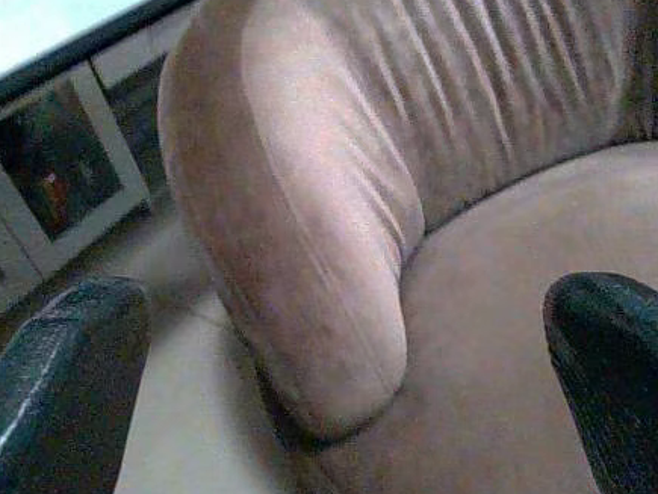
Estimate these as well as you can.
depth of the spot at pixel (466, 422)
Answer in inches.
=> Close to 21.1in.
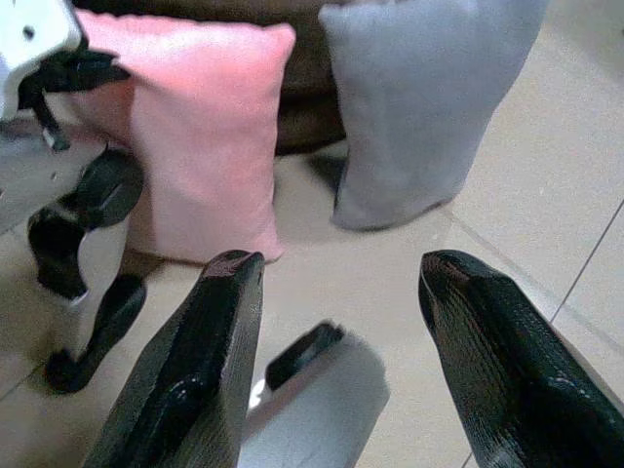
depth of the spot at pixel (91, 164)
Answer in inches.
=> Close to 14.2in.
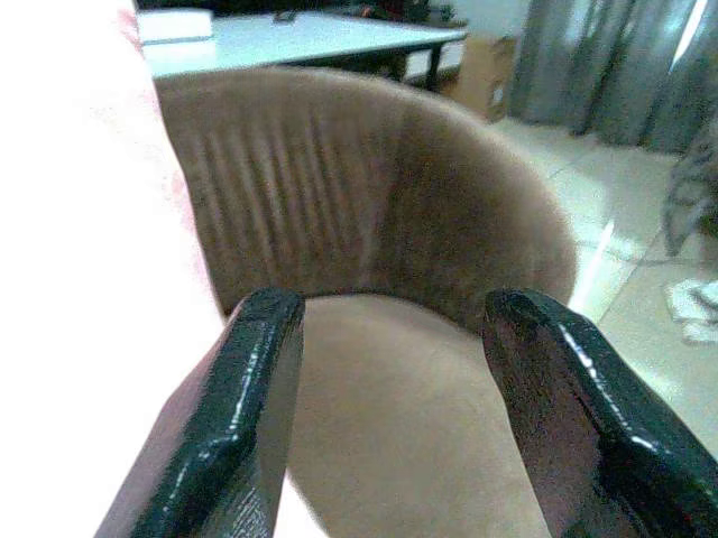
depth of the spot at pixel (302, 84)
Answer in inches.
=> Close to 28.6in.
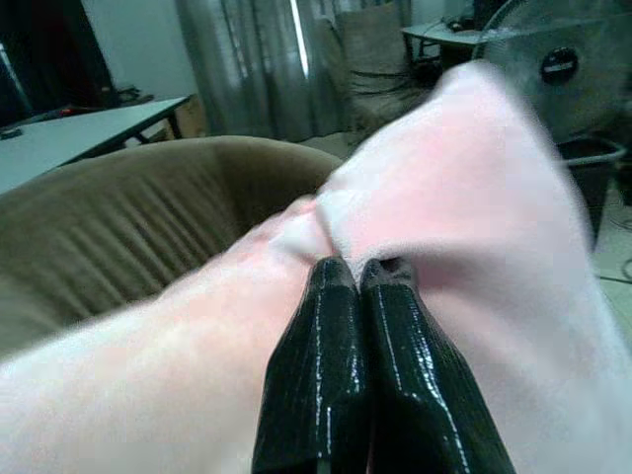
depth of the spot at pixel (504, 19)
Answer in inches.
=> Close to 44.8in.
